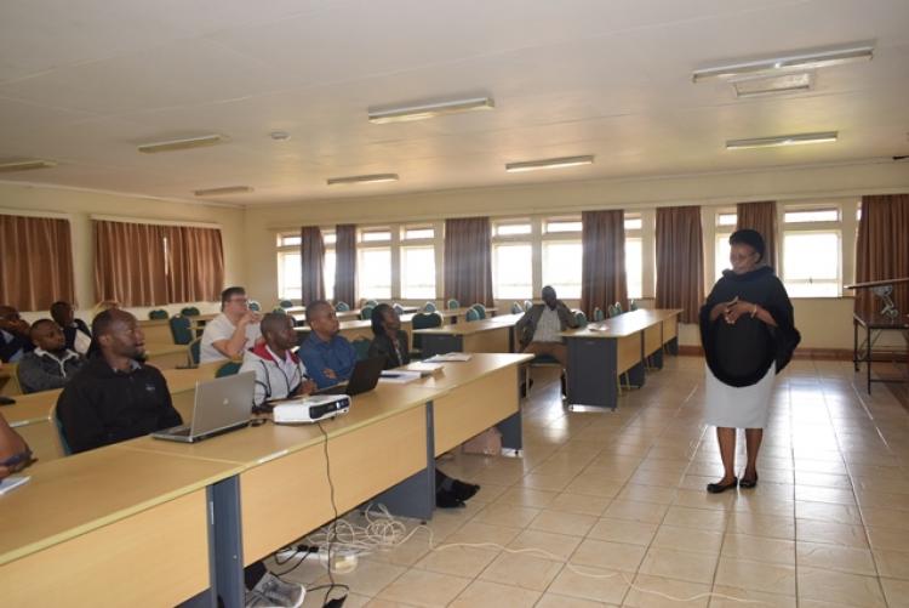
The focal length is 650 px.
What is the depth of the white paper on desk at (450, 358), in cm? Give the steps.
Endpoints: (424, 359), (470, 357)
Real span ≈ 33.7 cm
Apparent span = √((470 − 424)² + (359 − 357)²) = 46 px
Distance = focal length × real span ÷ apparent span = 650 × 33.7 ÷ 46 = 476.2 cm
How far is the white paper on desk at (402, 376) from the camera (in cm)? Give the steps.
Endpoints: (380, 376), (421, 378)
Real span ≈ 24.2 cm
Apparent span = √((421 − 380)² + (378 − 376)²) = 41 px
Distance = focal length × real span ÷ apparent span = 650 × 24.2 ÷ 41 = 383.7 cm
